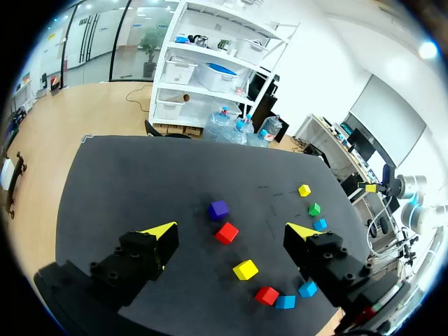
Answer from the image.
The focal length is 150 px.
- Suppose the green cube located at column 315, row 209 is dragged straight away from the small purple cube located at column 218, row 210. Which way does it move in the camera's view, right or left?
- Right.
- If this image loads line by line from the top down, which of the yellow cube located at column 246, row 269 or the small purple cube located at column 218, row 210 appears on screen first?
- The small purple cube.
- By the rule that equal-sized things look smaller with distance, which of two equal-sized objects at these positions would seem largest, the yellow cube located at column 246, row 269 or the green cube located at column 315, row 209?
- The yellow cube.
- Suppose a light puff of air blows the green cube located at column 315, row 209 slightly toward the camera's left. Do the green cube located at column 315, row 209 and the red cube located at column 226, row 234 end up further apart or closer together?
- Closer together.
